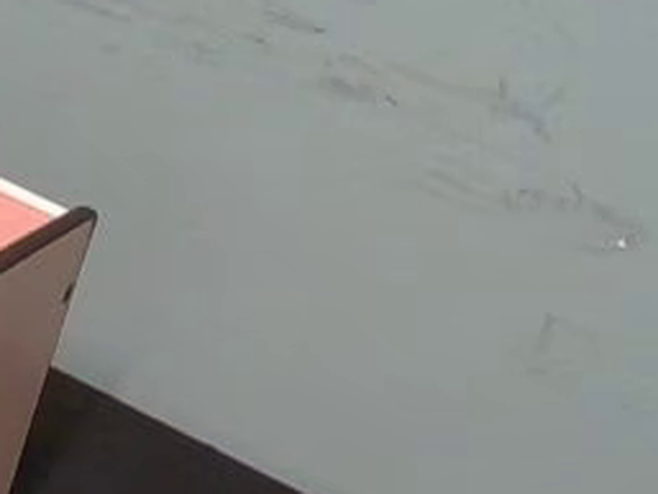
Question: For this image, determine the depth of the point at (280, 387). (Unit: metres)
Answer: Around 0.44 m.

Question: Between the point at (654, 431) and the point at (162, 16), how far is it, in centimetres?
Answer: Around 26 cm, point to point.

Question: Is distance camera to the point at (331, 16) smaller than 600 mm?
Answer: yes

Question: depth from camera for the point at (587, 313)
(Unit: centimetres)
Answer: I'd say 41 cm.

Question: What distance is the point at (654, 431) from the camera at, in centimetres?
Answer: I'd say 41 cm.

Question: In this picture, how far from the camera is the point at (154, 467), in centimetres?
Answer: Depth: 41 cm.

